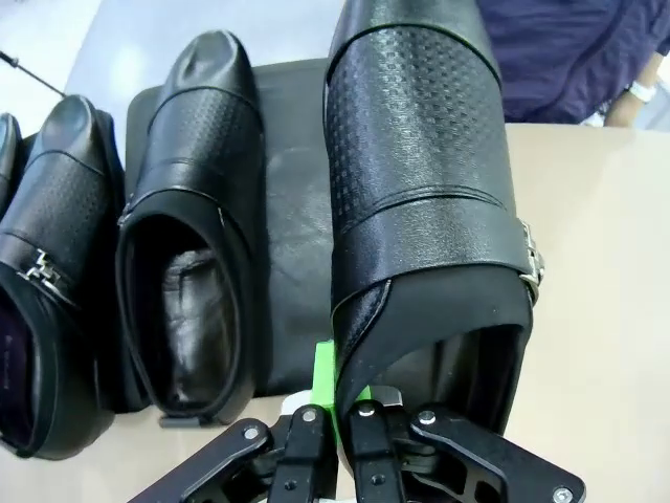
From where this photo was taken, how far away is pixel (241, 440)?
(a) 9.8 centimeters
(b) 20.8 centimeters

a

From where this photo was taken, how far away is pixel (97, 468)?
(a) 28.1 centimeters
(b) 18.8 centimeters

a

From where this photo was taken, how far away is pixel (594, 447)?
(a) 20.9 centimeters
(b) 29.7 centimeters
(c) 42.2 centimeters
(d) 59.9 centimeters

b

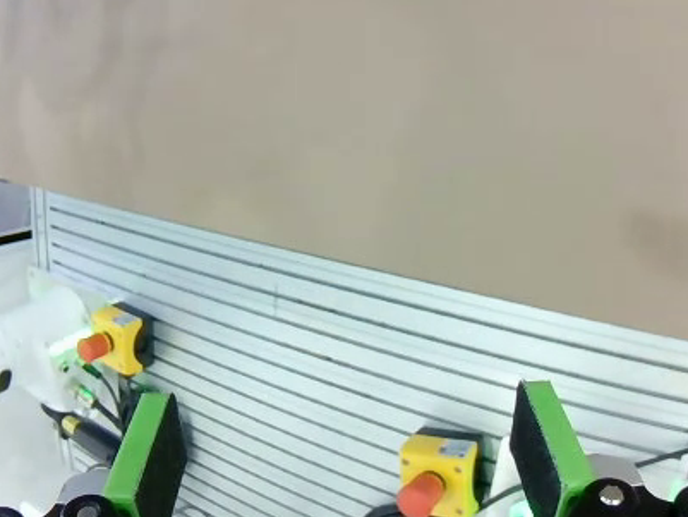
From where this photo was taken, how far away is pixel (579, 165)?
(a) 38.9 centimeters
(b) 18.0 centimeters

a

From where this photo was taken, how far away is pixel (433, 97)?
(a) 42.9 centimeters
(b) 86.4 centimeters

a

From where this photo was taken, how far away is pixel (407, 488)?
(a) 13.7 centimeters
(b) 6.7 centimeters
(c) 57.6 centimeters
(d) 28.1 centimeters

c

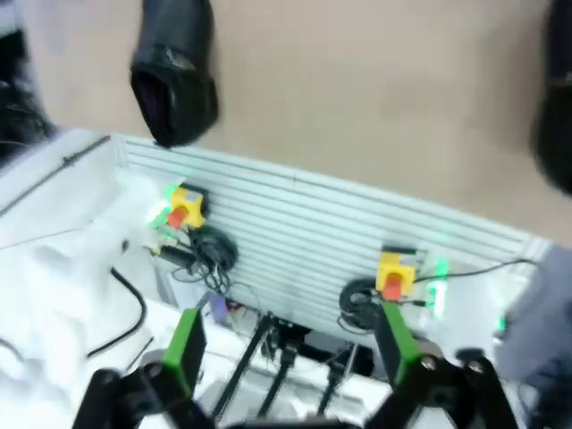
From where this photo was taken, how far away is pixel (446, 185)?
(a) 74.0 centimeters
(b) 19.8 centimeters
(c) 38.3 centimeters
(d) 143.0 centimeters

c

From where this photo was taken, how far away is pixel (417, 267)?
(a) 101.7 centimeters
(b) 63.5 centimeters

b

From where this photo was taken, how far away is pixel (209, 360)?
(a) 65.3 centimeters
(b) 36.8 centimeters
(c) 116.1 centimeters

c

